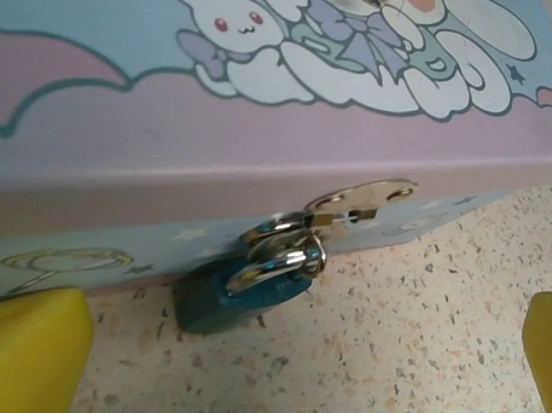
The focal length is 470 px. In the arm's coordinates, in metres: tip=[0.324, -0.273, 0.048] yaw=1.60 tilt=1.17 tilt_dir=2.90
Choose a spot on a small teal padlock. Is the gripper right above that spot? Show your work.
Small teal padlock: pixel (244, 289)
Where the gripper would land: (228, 349)
Offset right in the picture ≈ -0.010 m, ignoring height (the point only appears right of the landing spot because of the viewpoint)
Offset up in the picture ≈ 0.005 m
Picture right, in the arm's axes = (cos(yaw), sin(yaw)) = (cos(1.60), sin(1.60)) = (-0.029, 1.000)
Picture up, in the arm's axes = (-sin(yaw), cos(yaw)) = (-1.000, -0.029)
Move = offset right · picture right + offset up · picture up = -0.010 · (-0.029, 1.000) + 0.005 · (-1.000, -0.029) = (-0.005, -0.010) m
Target = tip + move = (0.324, -0.273) + (-0.005, -0.010) = (0.319, -0.283) m
Distance to move = √((-0.005)² + (-0.010)²) = 0.011 m
Lined up (within 0.02 m)? 0.011 < 0.02, so yes
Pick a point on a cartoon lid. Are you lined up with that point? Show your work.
Cartoon lid: pixel (150, 40)
Where the gripper would land: (228, 349)
Offset right in the picture ≈ -0.047 m
Offset up in the picture ≈ 0.017 m
Picture right, in the arm's axes = (cos(yaw), sin(yaw)) = (cos(1.60), sin(1.60)) = (-0.029, 1.000)
Picture up, in the arm's axes = (-sin(yaw), cos(yaw)) = (-1.000, -0.029)
Move = offset right · picture right + offset up · picture up = -0.047 · (-0.029, 1.000) + 0.017 · (-1.000, -0.029) = (-0.016, -0.047) m
Target = tip + move = (0.324, -0.273) + (-0.016, -0.047) = (0.308, -0.320) m
Distance to move = √((-0.016)² + (-0.047)²) = 0.050 m
Lined up (within 0.02 m)? 0.050 ≥ 0.02, so no
